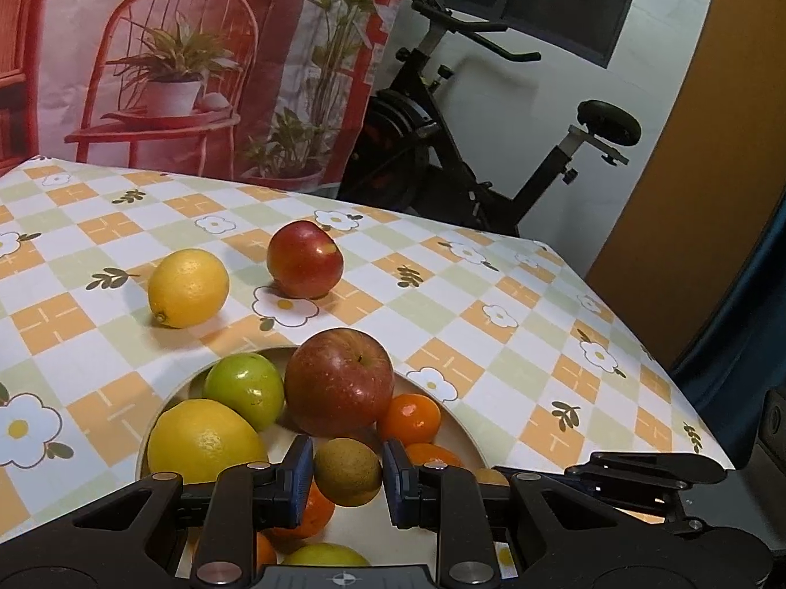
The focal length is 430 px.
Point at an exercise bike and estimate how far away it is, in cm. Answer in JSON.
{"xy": [389, 172], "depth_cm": 139.7}
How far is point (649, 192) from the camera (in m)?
0.71
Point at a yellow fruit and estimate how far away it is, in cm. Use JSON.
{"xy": [189, 285], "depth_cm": 27.1}
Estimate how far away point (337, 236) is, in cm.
48.0
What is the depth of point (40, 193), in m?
0.39
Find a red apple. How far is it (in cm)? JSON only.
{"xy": [339, 381], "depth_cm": 22.4}
